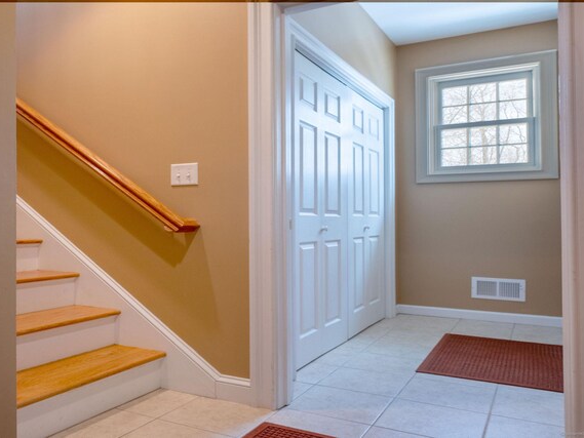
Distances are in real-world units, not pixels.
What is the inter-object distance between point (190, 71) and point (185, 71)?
0.03 m

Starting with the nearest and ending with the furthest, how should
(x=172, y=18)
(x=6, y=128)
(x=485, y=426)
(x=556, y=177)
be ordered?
(x=6, y=128)
(x=485, y=426)
(x=172, y=18)
(x=556, y=177)

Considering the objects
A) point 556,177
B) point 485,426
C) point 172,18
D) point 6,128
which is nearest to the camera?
point 6,128

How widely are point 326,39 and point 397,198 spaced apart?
1828mm

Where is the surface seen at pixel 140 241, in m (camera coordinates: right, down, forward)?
(-0.79, 0.12, 2.39)

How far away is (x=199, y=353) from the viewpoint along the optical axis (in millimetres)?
2237

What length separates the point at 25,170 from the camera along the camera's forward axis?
271 centimetres

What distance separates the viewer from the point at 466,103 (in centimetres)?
409

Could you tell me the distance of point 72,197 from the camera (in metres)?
2.56

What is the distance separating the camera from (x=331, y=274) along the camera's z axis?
304 cm

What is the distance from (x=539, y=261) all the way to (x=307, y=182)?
2.25m

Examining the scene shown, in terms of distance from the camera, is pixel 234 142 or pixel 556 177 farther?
pixel 556 177

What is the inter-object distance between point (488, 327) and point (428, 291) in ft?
2.01

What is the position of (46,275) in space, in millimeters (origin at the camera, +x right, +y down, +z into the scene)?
(-1285, 296, 2412)

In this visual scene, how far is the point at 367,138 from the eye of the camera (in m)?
3.71

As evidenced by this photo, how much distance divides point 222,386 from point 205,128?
1.22 meters

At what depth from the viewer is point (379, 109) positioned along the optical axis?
4.03m

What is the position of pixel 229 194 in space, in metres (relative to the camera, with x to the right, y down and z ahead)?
(-0.29, -0.11, 2.16)

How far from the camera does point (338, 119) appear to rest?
10.4ft

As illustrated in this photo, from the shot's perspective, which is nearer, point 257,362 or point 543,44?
point 257,362

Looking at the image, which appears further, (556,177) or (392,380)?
(556,177)

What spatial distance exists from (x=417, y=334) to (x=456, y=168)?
1.52 meters

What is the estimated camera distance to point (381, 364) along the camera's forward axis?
9.01 feet
